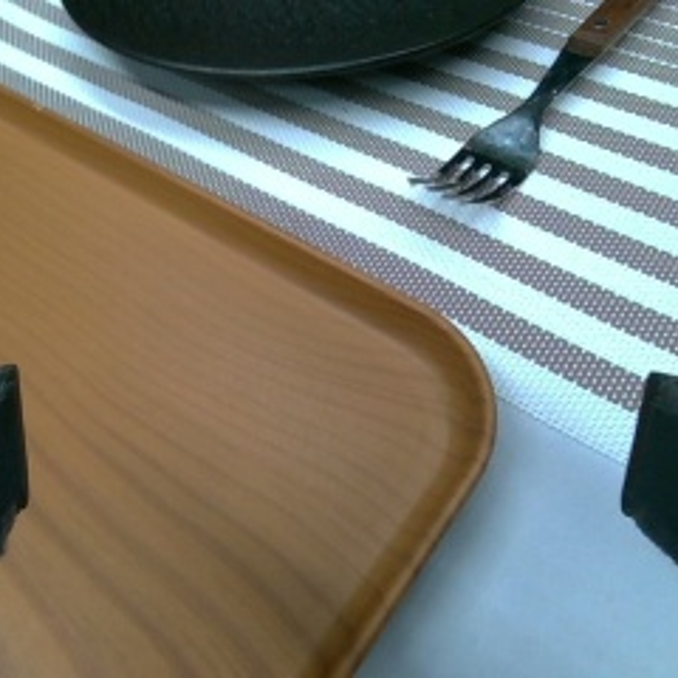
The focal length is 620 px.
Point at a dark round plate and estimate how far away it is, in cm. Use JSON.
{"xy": [244, 38], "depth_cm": 24.1}
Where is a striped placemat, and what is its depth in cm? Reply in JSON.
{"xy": [665, 261], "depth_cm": 17.6}
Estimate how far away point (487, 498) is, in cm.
14.2
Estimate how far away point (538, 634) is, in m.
0.125
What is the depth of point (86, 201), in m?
0.206
